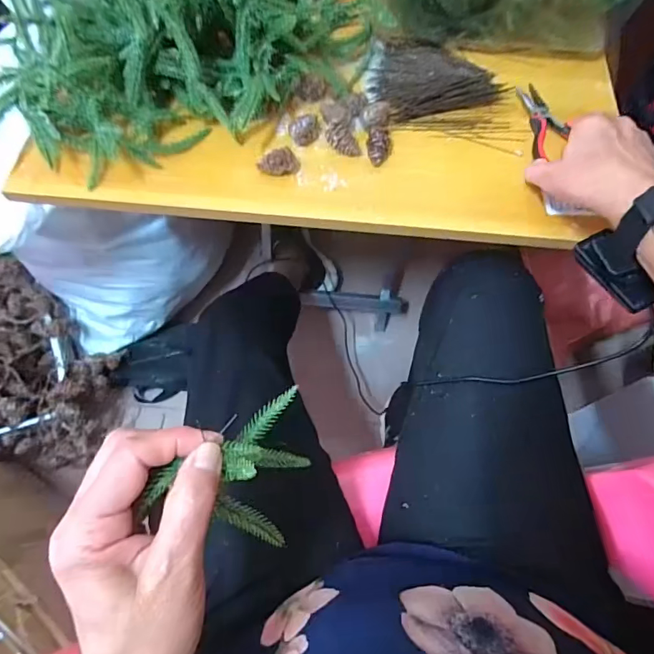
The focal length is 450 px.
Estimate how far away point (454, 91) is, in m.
0.473
